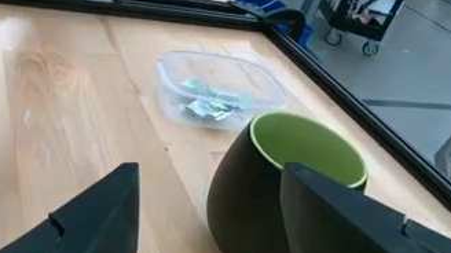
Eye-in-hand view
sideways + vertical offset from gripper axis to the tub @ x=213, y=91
right by 46 mm and down by 115 mm
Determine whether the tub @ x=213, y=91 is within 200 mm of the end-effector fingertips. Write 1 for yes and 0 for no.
0
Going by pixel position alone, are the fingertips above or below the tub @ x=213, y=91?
below
